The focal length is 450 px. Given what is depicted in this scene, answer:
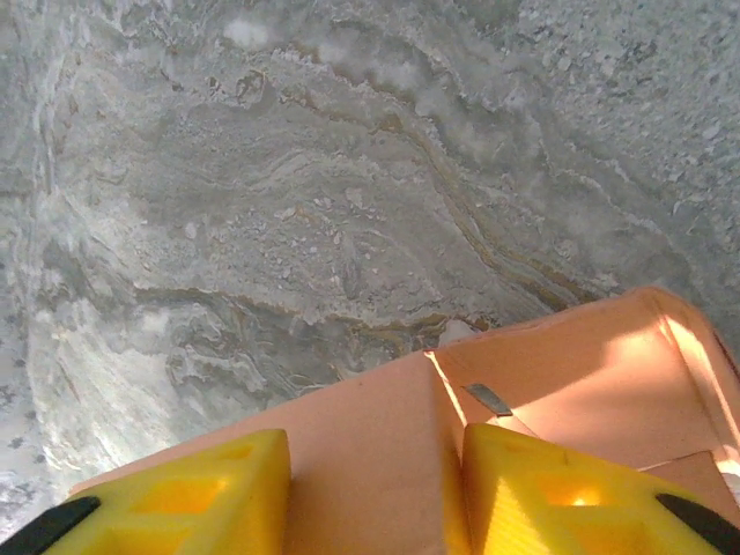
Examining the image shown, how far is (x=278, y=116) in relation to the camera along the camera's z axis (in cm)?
21.4

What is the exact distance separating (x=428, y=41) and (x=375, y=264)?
88 mm

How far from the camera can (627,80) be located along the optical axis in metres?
0.130

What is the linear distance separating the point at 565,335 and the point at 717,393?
0.135 ft

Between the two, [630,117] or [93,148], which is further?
[93,148]

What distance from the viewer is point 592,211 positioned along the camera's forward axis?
14.1 cm

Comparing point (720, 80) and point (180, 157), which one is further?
point (180, 157)

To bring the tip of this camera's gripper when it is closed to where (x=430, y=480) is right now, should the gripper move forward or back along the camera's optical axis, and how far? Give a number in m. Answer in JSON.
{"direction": "back", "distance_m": 0.017}

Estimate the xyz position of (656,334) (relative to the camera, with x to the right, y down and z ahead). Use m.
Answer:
(0.079, 0.016, 0.125)

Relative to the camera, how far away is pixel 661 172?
129 millimetres

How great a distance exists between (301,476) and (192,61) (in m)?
0.237

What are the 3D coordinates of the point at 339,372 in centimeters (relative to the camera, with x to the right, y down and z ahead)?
(-1.5, 4.5, 21.5)

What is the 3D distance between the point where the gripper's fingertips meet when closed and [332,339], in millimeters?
123

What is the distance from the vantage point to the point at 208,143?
0.248 metres

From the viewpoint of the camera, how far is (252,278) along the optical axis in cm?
24.2

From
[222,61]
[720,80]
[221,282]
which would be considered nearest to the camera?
[720,80]

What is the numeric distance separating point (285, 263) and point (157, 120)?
5.22 inches

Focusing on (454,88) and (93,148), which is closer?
(454,88)

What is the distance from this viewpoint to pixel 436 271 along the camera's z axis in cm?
17.6

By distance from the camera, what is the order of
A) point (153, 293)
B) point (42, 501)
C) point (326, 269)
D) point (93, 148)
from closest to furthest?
point (326, 269), point (153, 293), point (93, 148), point (42, 501)

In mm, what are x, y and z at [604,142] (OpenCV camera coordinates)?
(71, -41, 136)

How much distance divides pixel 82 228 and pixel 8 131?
16.0cm

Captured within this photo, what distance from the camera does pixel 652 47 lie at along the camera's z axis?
126mm

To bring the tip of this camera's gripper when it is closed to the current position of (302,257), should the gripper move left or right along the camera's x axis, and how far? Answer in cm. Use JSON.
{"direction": "left", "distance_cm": 3.4}

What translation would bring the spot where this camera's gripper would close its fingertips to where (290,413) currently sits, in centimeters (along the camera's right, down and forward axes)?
(-2.0, -0.4, 1.0)

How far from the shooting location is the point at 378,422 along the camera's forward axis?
0.295 ft

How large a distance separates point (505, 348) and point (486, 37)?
0.342ft
